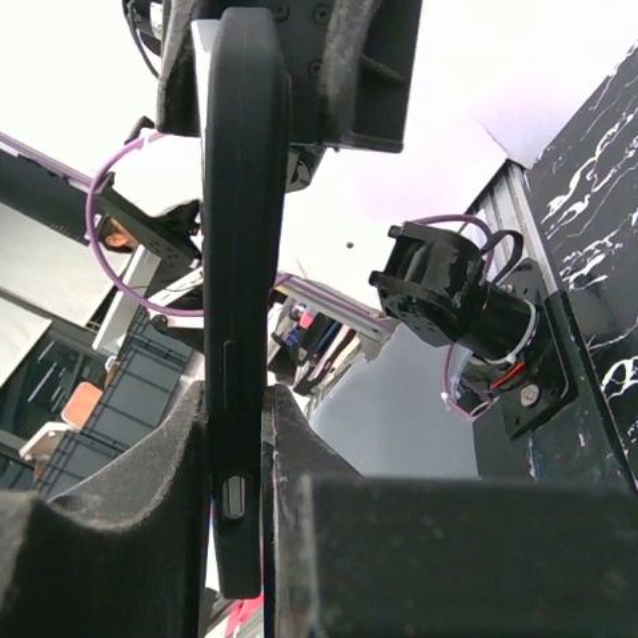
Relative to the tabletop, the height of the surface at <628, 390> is 0.0cm.
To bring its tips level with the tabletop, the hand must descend 26.0cm.
